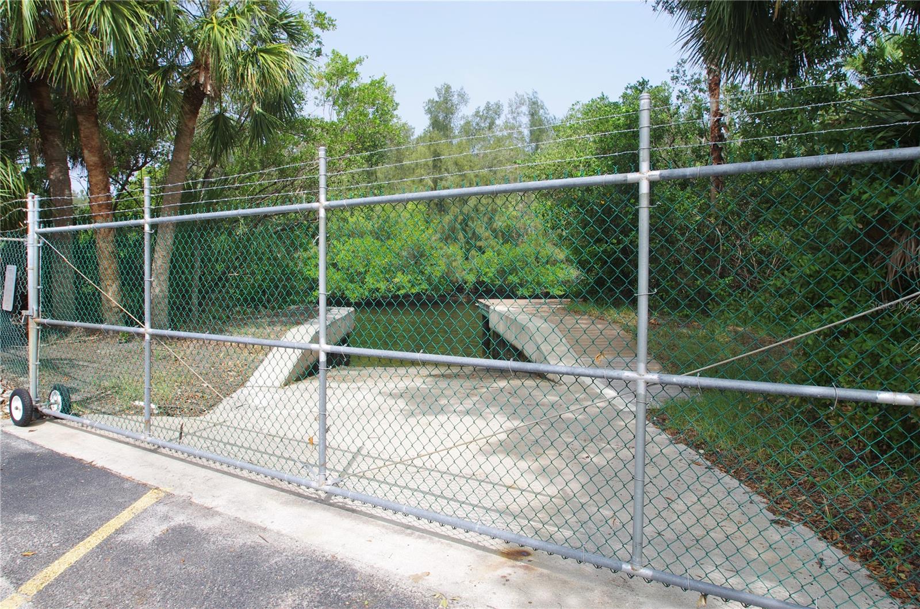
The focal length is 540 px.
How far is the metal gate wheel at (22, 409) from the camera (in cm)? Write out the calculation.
Opposite edges: (20, 388), (20, 426)
Physical size: about 37.1 cm
Size in the image = 426 - 388 = 38 px
Distance from the camera = focal length * physical size / size in the image = 540 * 37.1 / 38 = 527.2 cm
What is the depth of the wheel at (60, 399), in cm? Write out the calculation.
Opposite edges: (60, 384), (60, 412)
Physical size: about 29.1 cm
Size in the image = 412 - 384 = 28 px
Distance from the camera = focal length * physical size / size in the image = 540 * 29.1 / 28 = 561.2 cm
